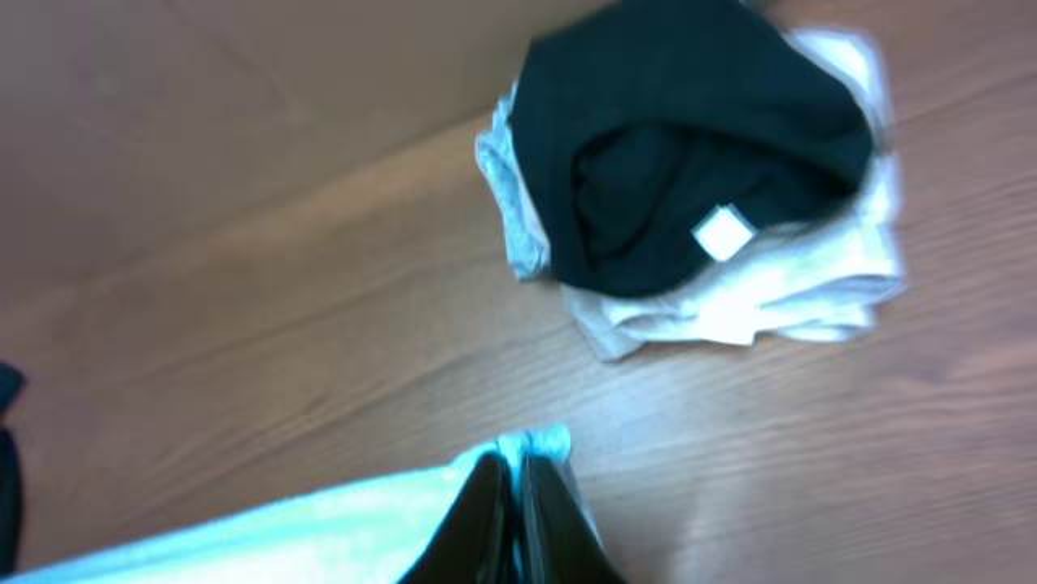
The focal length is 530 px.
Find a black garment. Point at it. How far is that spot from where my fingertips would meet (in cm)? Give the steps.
Where the fingertips would meet: pixel (512, 482), depth ≈ 9.5 cm
Black garment: pixel (678, 119), depth ≈ 33.1 cm
Ahead = object depth - fingertip depth = 33.1 - 9.5 = 23.6 cm
Right of the fingertips ≈ 10.4 cm
Down from the fingertips ≈ -14.2 cm
Distance = √(ahead² + right² + down²) = √(23.6² + 10.4² + (-14.2)²) = 29.4 cm
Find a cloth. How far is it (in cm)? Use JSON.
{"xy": [801, 286], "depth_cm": 36.6}
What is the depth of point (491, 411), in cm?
46.6
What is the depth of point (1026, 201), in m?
0.401
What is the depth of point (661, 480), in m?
0.411
